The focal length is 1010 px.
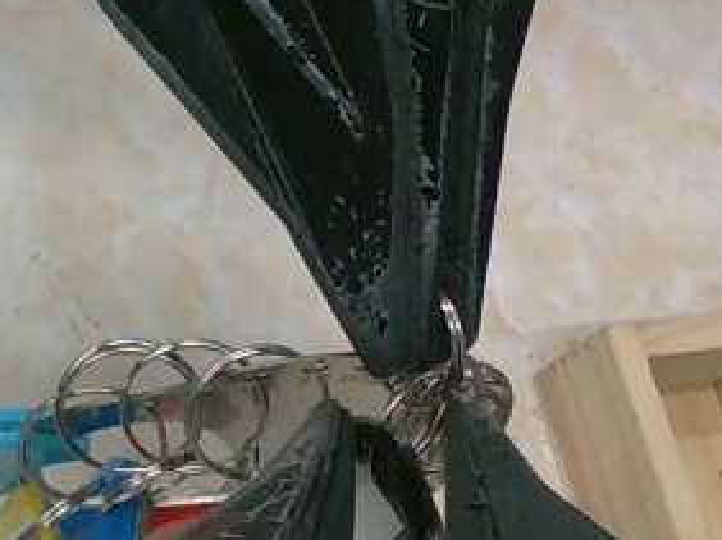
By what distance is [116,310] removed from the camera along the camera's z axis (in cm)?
34.5

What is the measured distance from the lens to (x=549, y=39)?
1.666ft

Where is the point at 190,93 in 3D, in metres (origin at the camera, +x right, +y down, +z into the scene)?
(-0.025, -0.026, 0.152)

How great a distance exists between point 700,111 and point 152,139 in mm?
306

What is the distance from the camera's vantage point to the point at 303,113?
0.14m

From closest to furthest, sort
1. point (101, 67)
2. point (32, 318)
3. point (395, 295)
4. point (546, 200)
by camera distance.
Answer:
point (395, 295)
point (32, 318)
point (101, 67)
point (546, 200)

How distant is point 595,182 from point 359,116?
360 mm

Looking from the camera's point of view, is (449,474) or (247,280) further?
(247,280)

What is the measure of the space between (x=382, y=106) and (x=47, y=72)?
281 millimetres

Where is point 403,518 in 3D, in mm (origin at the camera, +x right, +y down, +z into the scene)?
(6, 37, 150)

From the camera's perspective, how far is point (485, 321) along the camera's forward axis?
0.41m

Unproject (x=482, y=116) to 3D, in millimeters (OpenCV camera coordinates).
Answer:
(17, -21, 135)

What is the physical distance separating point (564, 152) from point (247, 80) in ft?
1.14

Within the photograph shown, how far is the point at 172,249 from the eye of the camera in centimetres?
36.4

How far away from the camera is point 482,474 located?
10.9 cm

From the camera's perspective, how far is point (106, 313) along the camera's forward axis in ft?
1.12

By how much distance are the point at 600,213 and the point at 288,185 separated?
34.0 centimetres

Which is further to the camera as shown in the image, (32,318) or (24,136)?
(24,136)

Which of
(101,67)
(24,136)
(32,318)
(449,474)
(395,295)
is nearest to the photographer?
(449,474)

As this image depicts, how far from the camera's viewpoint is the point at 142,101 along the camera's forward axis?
388mm

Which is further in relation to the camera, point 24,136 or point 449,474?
point 24,136

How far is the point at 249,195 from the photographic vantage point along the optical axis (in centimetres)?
38.9

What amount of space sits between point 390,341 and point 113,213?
240mm
